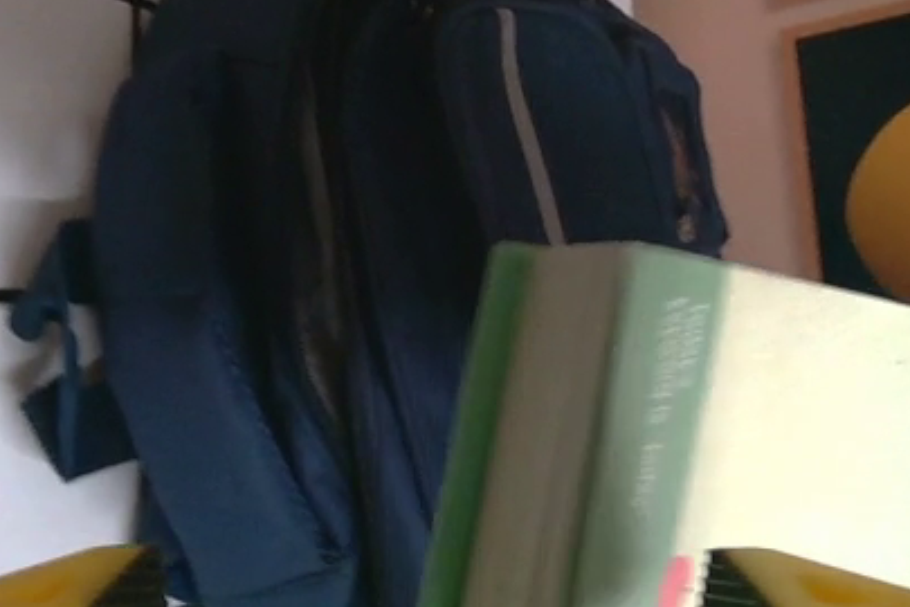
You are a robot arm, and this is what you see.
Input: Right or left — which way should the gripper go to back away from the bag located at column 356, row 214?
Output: right
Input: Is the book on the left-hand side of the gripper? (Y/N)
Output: N
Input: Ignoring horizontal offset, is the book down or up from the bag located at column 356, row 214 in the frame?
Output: down
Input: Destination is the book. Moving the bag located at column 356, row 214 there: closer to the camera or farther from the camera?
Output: closer
